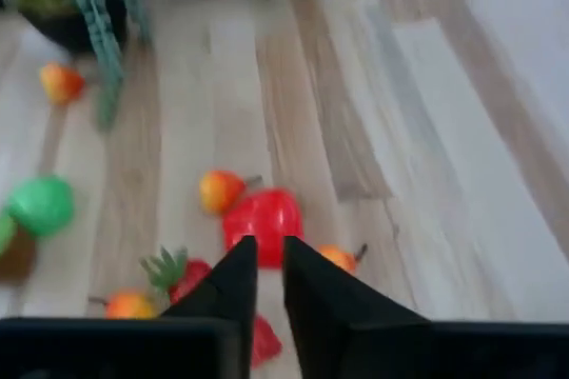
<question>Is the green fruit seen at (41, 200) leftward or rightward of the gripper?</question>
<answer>From what I can see, left.</answer>
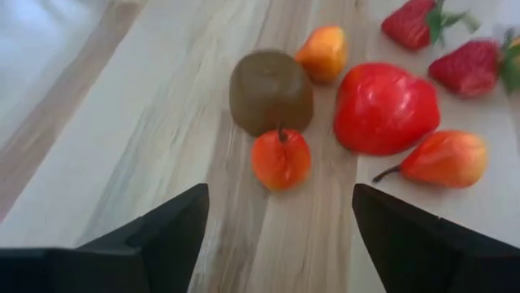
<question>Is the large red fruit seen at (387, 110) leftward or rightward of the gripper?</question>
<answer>From what I can see, right.</answer>
